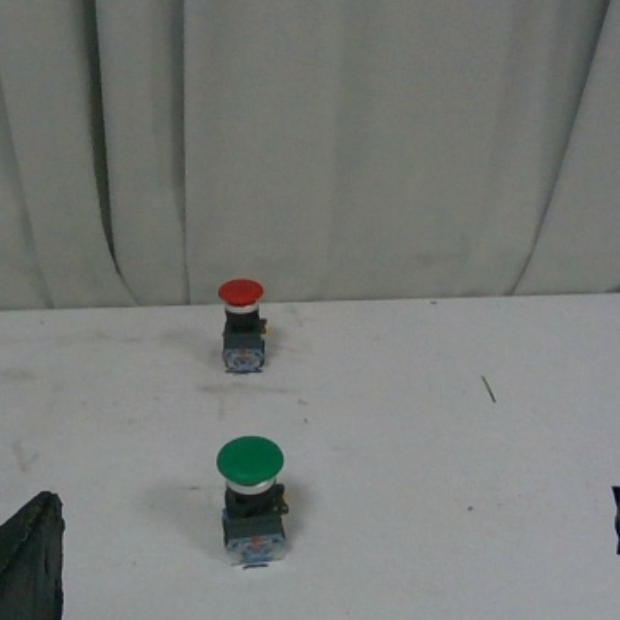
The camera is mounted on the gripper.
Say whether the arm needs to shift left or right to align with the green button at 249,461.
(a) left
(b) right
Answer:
(a)
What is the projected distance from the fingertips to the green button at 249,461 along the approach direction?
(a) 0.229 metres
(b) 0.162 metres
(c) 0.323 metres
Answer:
(a)
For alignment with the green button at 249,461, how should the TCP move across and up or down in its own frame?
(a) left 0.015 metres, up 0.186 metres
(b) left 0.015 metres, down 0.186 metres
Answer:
(b)
